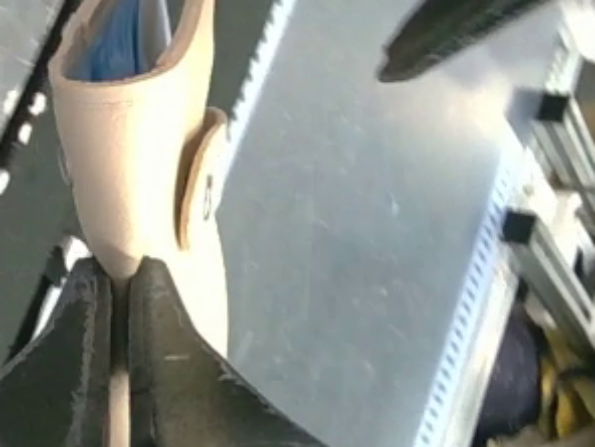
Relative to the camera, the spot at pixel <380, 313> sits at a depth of 605 mm.
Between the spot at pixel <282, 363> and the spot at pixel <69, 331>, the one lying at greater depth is the spot at pixel <282, 363>.
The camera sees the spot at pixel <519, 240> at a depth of 770 mm.
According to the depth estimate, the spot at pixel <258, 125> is 445 mm from the camera.
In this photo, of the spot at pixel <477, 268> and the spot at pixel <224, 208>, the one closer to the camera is the spot at pixel <224, 208>.
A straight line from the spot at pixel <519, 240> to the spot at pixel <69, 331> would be 700 mm long.
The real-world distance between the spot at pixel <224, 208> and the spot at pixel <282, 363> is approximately 117 mm.
